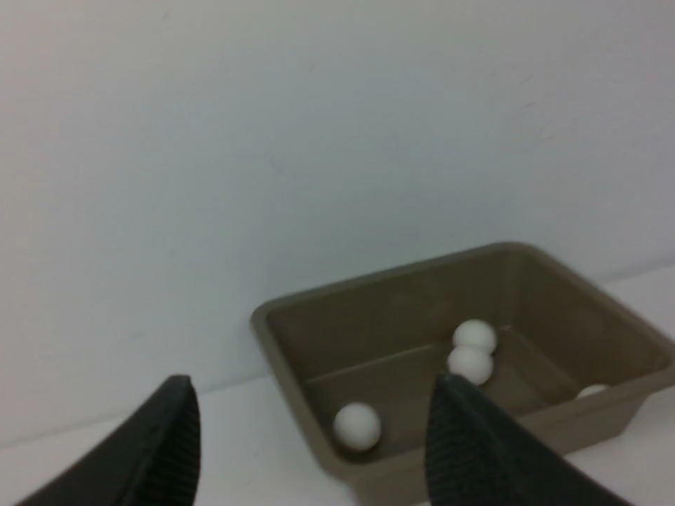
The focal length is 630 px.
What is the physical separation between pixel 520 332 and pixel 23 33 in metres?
0.53

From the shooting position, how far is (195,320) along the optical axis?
580 millimetres

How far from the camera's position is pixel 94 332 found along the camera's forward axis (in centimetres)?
54.7

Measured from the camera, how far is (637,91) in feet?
2.14

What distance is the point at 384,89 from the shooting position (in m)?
0.54

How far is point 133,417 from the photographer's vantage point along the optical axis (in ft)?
0.31

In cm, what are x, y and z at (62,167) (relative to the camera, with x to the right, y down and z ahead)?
(-20.6, -6.4, 46.8)

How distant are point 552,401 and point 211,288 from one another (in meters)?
0.34

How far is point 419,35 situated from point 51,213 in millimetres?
327

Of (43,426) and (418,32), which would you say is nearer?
(418,32)

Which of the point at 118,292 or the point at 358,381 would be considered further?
the point at 358,381

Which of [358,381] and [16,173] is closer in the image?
[16,173]

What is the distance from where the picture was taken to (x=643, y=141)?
0.69 metres

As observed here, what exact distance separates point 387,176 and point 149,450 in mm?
515

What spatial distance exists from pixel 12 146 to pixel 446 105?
1.173ft

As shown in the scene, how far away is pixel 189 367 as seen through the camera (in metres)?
0.60

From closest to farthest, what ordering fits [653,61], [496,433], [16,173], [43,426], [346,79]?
[496,433] → [16,173] → [346,79] → [43,426] → [653,61]

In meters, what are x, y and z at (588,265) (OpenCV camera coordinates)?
(0.286, 0.014, 0.748)

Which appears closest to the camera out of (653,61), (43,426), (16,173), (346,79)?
(16,173)

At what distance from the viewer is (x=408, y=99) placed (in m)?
0.56

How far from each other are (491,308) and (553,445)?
0.20 meters

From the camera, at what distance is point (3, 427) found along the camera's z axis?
0.56m

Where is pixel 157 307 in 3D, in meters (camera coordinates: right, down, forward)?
(-0.161, 0.049, 0.559)
